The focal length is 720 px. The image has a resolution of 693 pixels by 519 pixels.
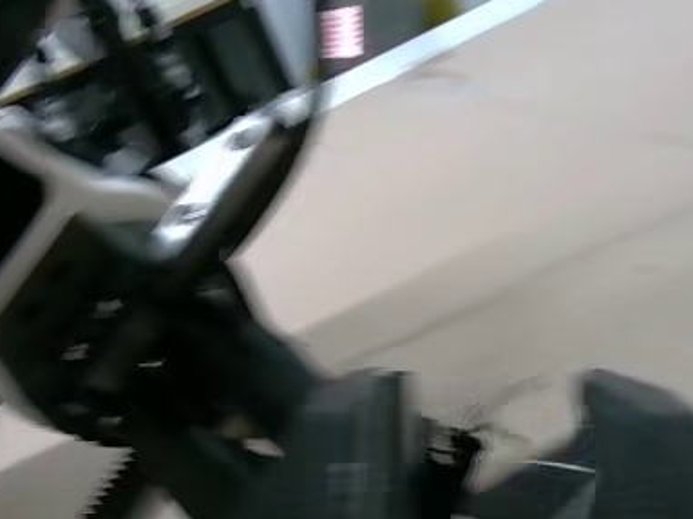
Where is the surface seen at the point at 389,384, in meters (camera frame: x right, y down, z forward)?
(0.005, 0.015, 0.085)

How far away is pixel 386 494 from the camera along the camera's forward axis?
66mm

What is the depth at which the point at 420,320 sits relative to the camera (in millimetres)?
346

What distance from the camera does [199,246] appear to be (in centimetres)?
16.5

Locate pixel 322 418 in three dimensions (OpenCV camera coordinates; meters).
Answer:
(-0.003, 0.018, 0.078)

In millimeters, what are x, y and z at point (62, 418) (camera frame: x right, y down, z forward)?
(-63, 36, 163)

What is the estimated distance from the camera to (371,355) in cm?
33.5

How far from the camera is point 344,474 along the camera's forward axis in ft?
0.22

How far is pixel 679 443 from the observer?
0.07 metres

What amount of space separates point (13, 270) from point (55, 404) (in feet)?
0.10

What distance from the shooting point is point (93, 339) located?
0.16m

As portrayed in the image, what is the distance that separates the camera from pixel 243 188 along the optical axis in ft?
0.56

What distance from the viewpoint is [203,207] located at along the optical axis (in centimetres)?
16.9
